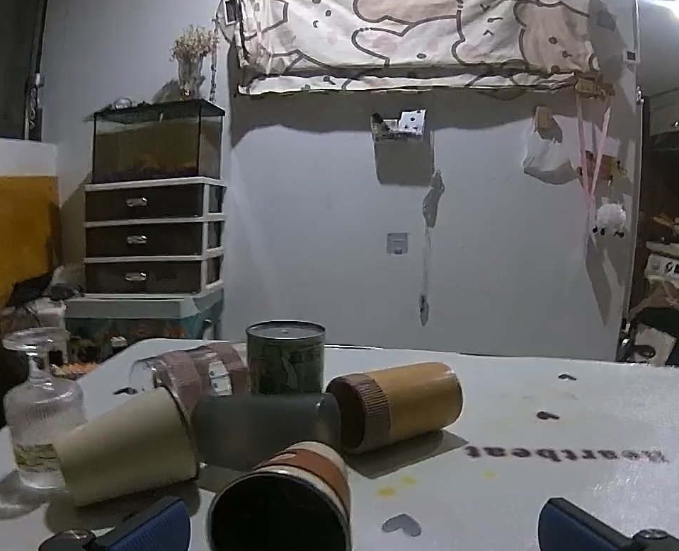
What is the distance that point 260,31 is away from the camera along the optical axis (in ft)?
4.452

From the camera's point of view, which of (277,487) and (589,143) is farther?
(589,143)

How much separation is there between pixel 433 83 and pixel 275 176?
0.494 metres

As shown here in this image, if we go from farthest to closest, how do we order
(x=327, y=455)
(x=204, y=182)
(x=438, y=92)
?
(x=438, y=92) → (x=204, y=182) → (x=327, y=455)

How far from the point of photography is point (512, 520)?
36.1cm

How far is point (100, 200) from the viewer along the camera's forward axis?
1.261 m

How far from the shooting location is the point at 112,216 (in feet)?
4.143

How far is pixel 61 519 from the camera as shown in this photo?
13.17 inches

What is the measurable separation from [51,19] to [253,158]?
3.020 ft

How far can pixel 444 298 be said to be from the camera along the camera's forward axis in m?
1.439

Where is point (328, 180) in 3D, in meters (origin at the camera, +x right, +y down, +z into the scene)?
(-0.032, -0.263, 1.435)

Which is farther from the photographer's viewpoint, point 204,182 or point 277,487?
point 204,182

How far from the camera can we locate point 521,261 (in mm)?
1402

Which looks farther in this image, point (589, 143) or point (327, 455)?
point (589, 143)

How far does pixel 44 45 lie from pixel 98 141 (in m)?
0.574

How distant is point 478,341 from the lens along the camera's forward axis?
1.434 metres

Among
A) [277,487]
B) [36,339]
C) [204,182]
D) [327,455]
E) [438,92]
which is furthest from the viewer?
[438,92]

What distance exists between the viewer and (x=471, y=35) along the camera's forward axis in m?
1.310

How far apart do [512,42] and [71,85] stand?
1307 millimetres

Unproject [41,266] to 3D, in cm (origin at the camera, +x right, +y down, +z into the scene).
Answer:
(-88.9, -6.5, 141.3)

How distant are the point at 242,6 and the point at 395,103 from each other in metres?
0.517

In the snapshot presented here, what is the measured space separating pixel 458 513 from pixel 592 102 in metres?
1.309

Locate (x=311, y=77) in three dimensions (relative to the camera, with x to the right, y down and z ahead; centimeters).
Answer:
(-7.7, -54.0, 136.1)
